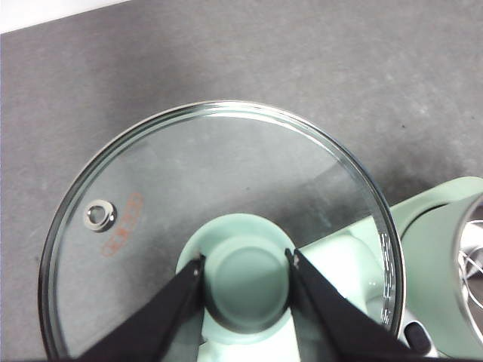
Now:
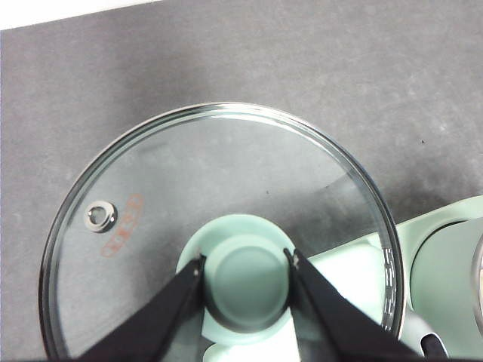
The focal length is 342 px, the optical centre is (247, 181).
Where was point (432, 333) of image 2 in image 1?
[414, 321]
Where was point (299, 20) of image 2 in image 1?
[270, 11]
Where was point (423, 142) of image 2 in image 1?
[403, 126]
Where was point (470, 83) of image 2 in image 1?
[449, 63]
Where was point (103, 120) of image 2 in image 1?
[75, 127]
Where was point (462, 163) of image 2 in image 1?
[444, 145]
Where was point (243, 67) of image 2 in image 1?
[215, 63]
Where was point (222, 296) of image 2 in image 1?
moved
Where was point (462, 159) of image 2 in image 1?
[444, 141]
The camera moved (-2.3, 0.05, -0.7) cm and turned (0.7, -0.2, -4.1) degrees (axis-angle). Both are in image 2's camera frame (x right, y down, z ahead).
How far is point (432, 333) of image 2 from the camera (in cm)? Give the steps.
In image 1: (414, 321)
Lens distortion: small
With the camera's turn undone = (414, 321) rotated by (-0.7, 0.2, 4.1) degrees = (406, 338)
Shift in x = 406 − 432 = -26 px
Pixels from centre = 406 − 247 = 159 px
Depth = (focal length × move right − pixels from centre × move ahead) ÷ shift = (342 × (-2.3) − 159 × (-0.7)) ÷ (-26) = (-786.6 − (-111.3)) ÷ (-26) = -675.3 ÷ (-26) = 26.0 cm
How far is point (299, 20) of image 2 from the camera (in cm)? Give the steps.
In image 1: (270, 11)
Lens distortion: small
With the camera's turn undone = (270, 11) rotated by (-0.7, 0.2, 4.1) degrees = (283, 18)
Shift in x = 283 − 299 = -16 px
Pixels from centre = 283 − 247 = 36 px
Depth = (focal length × move right − pixels from centre × move ahead) ÷ shift = (342 × (-2.3) − 36 × (-0.7)) ÷ (-16) = (-786.6 − (-25.2)) ÷ (-16) = -761.4 ÷ (-16) = 47.6 cm
